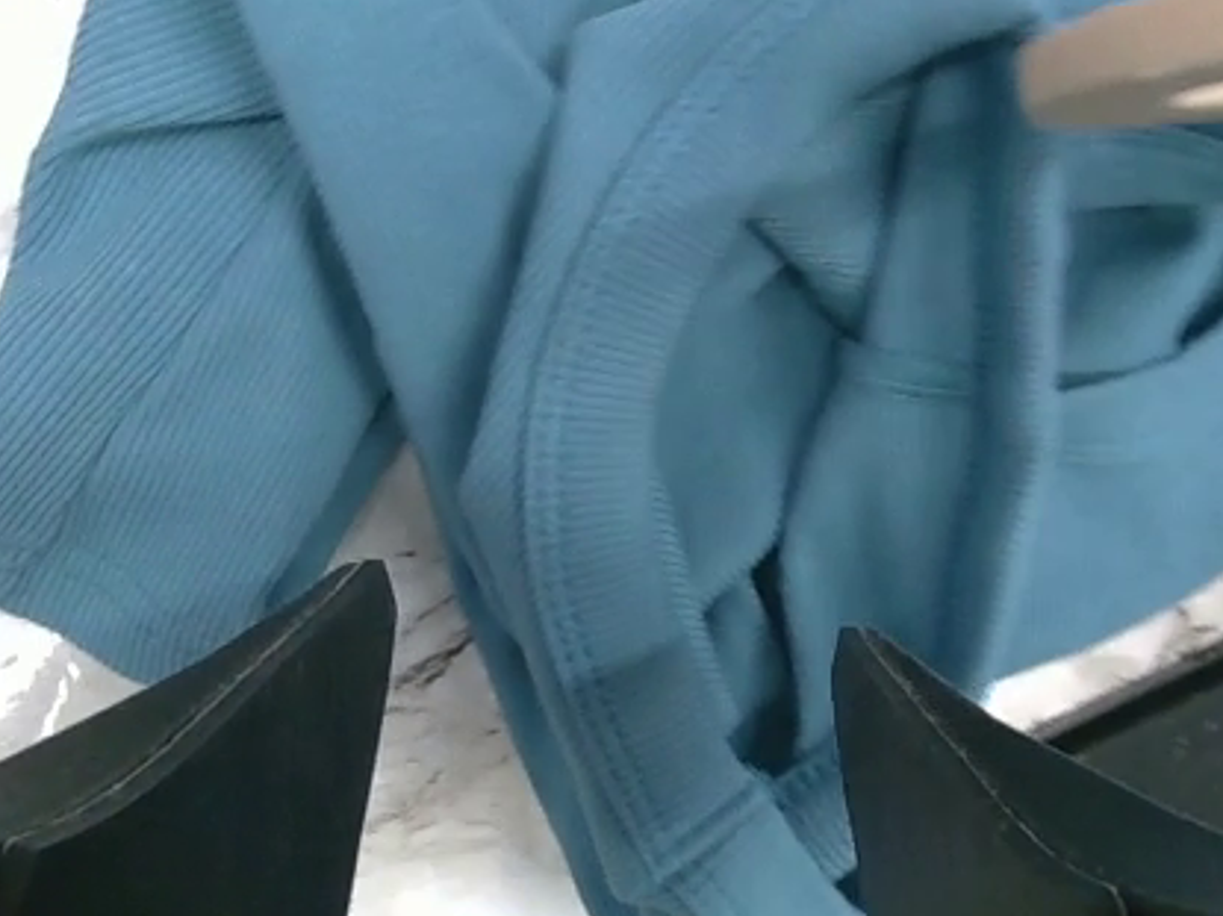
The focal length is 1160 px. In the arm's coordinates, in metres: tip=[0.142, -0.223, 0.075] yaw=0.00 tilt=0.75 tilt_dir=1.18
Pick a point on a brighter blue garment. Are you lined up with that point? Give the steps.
Brighter blue garment: pixel (626, 184)
Spot straight below the gripper: (566, 624)
Offset right in the image: about 0.008 m
Offset up in the image: about 0.061 m
Image right, in the arm's axes = (cos(yaw), sin(yaw)) = (cos(0.00), sin(0.00)) = (1.000, 0.000)
Image up, in the arm's axes = (-sin(yaw), cos(yaw)) = (0.000, 1.000)
Move = offset right * image right + offset up * image up = 0.008 * (1.000, 0.000) + 0.061 * (0.000, 1.000) = (0.008, 0.061) m
New position = tip + move = (0.142, -0.223) + (0.008, 0.061) = (0.150, -0.162) m
Length of the move = sqrt(0.008^2 + 0.061^2) = 0.062 m
Lined up (within 0.02 m)? 0.062 >= 0.02, so no
